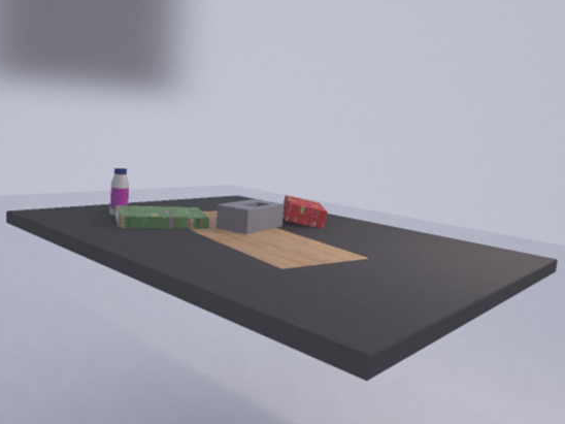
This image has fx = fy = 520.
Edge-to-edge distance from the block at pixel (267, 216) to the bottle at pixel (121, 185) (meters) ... 0.237
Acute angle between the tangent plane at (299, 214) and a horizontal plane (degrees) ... 90
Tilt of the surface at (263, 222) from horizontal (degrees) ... 90
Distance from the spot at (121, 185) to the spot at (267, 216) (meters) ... 0.352
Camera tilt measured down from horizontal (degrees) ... 9
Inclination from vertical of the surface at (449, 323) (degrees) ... 1
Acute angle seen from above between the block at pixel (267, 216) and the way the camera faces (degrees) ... 29
